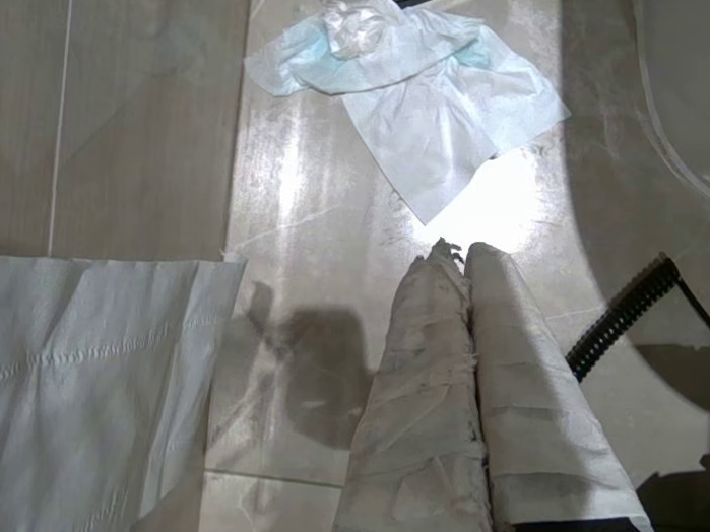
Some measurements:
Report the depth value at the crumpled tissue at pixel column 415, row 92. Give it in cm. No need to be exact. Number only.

58

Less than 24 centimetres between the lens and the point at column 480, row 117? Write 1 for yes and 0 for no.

0

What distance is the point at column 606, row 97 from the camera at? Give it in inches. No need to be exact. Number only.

23

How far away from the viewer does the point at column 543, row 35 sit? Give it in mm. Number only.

584

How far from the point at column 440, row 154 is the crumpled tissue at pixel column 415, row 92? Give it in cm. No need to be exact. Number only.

6

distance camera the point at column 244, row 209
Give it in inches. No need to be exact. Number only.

24

